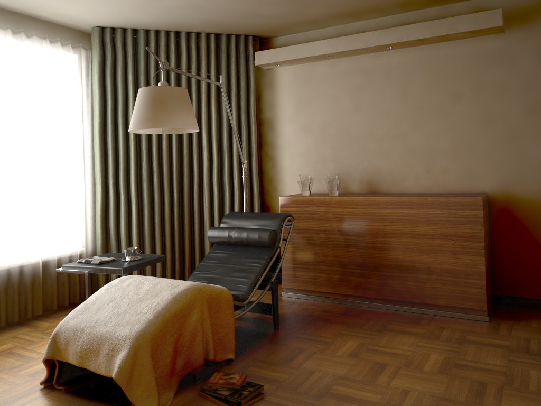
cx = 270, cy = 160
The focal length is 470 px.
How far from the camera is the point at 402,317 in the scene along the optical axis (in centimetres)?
350

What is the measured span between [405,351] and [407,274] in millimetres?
848

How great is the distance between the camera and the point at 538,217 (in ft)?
11.7

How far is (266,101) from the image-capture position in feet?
15.7

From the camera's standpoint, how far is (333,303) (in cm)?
394

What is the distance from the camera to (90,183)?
167 inches

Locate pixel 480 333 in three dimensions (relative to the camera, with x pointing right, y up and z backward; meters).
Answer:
(1.41, -1.16, -3.13)

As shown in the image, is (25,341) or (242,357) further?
(25,341)

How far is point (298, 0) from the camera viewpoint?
12.1 ft

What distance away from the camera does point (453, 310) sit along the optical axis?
3.49 meters

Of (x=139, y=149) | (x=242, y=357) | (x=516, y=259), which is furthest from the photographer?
(x=139, y=149)

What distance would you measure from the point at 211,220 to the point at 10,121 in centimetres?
193

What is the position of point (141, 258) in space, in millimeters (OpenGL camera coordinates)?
(-942, -715, -3416)

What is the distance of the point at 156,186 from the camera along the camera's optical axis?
4308mm

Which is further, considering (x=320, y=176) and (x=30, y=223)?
(x=320, y=176)

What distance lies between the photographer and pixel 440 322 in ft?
11.1

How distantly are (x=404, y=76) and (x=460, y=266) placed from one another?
1.66 metres

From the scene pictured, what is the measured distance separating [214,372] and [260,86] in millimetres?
2924

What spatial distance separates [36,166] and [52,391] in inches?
74.4

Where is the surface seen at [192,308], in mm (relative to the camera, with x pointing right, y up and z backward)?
(-425, -805, -2547)

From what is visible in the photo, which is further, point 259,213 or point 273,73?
point 273,73

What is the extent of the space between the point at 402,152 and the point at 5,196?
3.24 metres

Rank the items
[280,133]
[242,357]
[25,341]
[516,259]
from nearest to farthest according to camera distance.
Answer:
[242,357] → [25,341] → [516,259] → [280,133]
